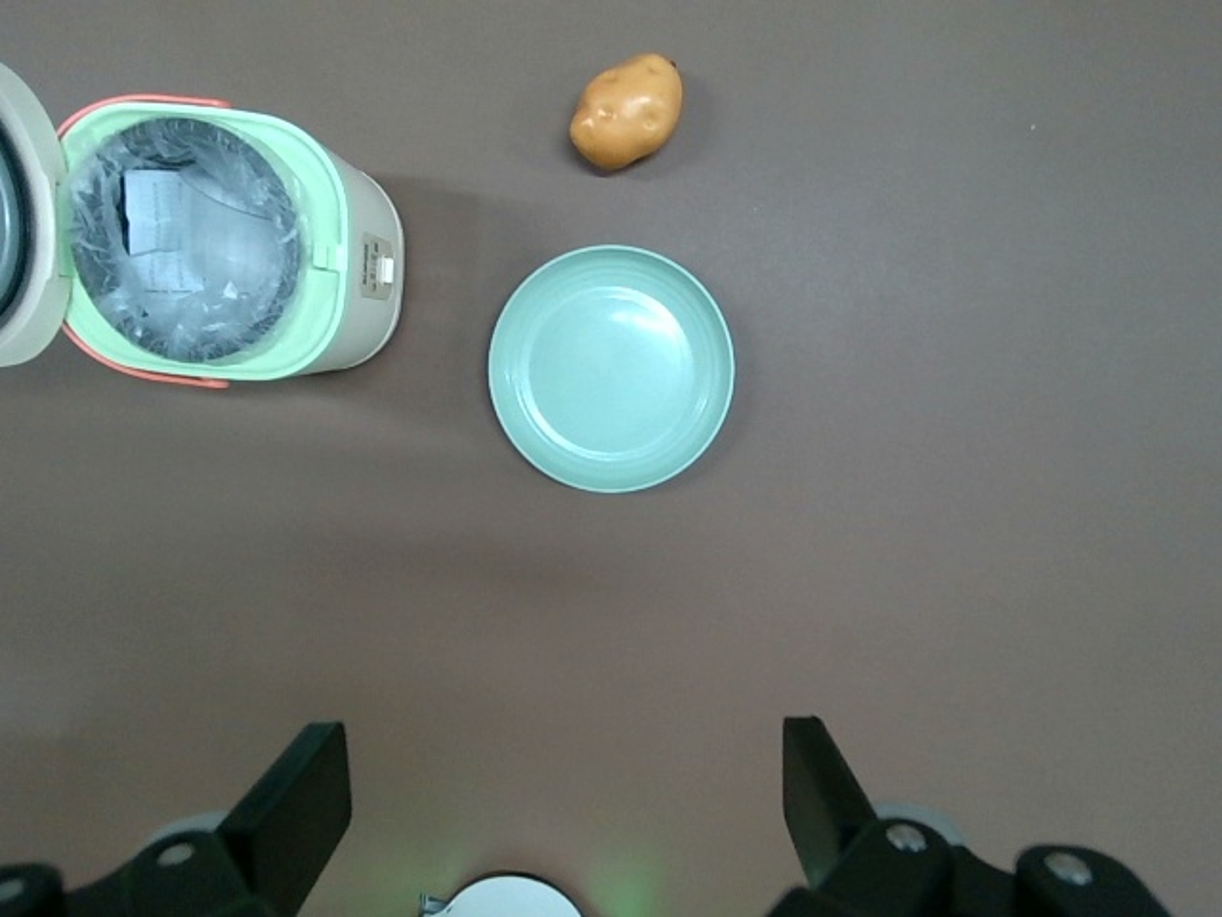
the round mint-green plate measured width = 201 mm.
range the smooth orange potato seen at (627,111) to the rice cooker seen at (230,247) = 286 mm.
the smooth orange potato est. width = 90 mm.
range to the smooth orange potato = 532 mm.
